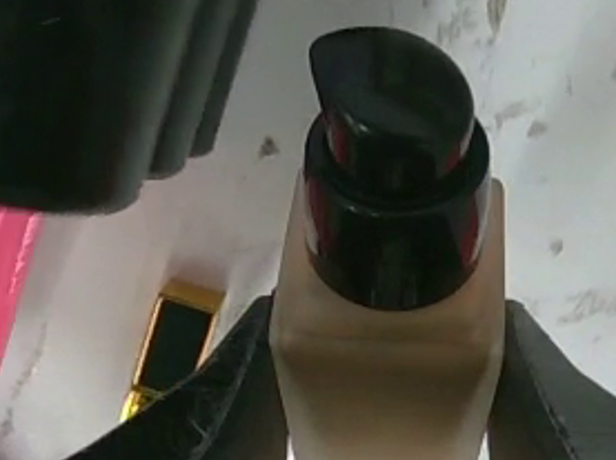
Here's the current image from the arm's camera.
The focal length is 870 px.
Would a 4.5cm gap between the fingers be wide enough for the black cap at (399, 152)? Reply YES or NO. YES
On the screen, to get to the beige foundation bottle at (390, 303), which vertical direction does the black cap at (399, 152) need to take? Down
